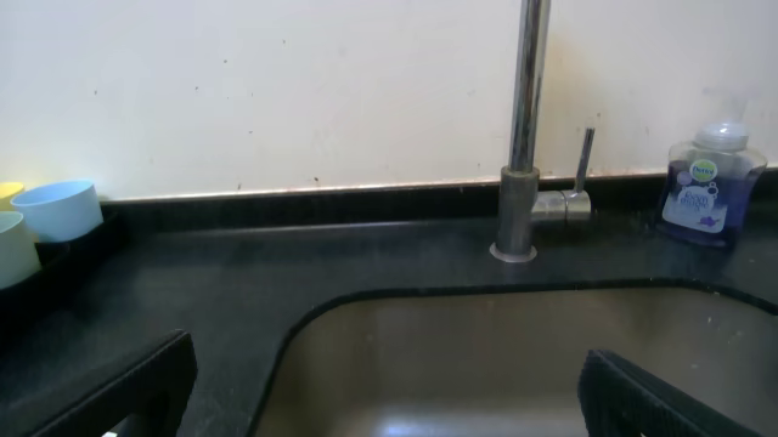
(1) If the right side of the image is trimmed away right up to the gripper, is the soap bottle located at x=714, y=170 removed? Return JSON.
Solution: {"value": "yes"}
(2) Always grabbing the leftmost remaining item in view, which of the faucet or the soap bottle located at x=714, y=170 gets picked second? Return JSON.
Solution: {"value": "the soap bottle"}
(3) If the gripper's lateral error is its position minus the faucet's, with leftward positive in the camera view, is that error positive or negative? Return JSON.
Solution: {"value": "positive"}
